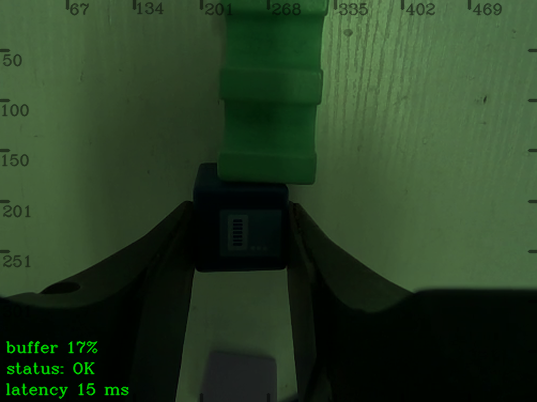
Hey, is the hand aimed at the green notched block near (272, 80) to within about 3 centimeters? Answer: No
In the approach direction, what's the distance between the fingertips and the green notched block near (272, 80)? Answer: Approximately 1.5 centimeters
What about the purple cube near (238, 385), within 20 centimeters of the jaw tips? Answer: Yes
